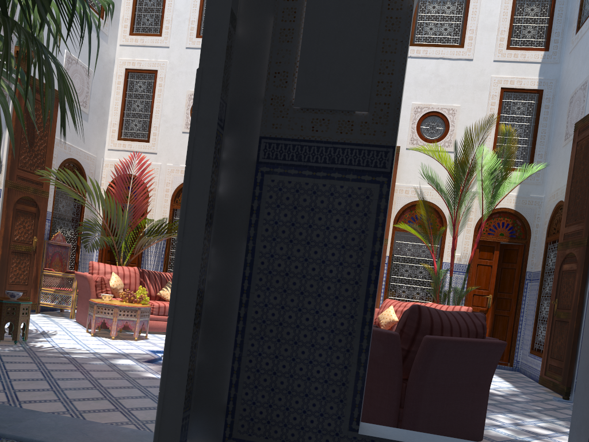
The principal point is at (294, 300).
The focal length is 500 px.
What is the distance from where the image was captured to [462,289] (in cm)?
532

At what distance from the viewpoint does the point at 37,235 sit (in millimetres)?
5639

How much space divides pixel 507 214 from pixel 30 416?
563 centimetres

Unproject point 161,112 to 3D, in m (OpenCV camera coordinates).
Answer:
(-1.78, -2.52, 6.75)

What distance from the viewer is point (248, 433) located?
1.78 meters

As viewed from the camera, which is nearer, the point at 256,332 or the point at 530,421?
the point at 256,332

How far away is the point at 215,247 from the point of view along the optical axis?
181 cm

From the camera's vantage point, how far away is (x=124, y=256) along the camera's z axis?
9.35 m

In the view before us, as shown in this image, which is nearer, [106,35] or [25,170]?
[25,170]

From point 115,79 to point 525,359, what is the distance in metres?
6.38

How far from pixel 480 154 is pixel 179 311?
4872 millimetres

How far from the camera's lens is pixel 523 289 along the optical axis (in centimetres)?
595

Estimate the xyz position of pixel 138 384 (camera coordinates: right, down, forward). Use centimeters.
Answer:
(-92, 49, 297)

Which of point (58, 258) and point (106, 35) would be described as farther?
point (106, 35)

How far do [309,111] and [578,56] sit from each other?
16.5 feet

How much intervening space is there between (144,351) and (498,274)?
169 inches

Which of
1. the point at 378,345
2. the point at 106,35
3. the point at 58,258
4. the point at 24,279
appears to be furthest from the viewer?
the point at 106,35

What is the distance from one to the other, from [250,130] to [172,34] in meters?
5.93

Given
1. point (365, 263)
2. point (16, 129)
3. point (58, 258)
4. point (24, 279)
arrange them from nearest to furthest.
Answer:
point (365, 263)
point (16, 129)
point (24, 279)
point (58, 258)

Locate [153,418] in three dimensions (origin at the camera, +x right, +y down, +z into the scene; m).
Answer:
(-0.65, 0.54, 2.33)

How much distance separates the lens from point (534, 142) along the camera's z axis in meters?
5.92

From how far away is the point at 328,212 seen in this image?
5.64 feet

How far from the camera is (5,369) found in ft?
9.60
